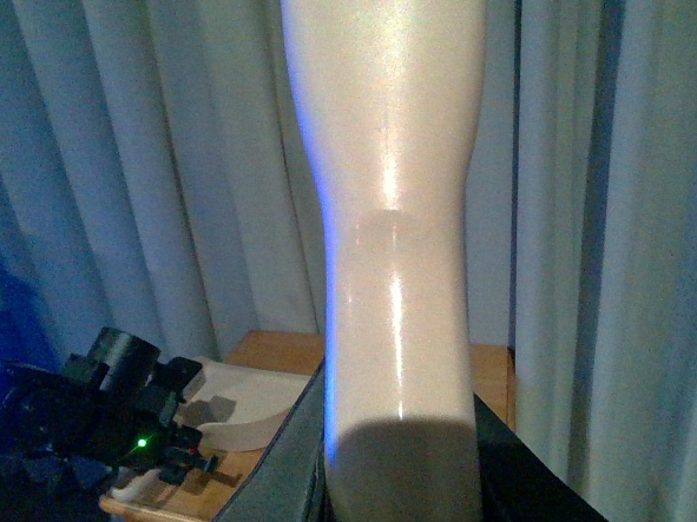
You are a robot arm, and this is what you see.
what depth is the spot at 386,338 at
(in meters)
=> 0.072
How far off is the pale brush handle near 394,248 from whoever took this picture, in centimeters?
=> 7.7
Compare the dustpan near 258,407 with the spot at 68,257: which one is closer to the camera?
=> dustpan near 258,407
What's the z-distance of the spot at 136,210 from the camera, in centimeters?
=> 79.7
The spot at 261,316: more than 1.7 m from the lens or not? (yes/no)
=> No
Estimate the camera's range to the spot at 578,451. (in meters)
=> 0.777
